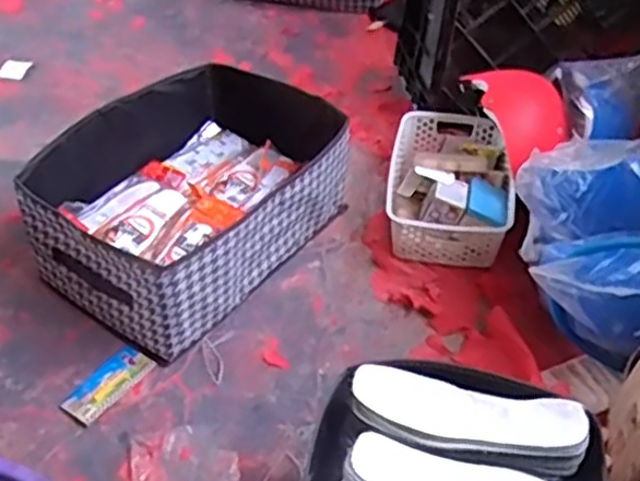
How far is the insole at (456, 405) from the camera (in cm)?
73.6
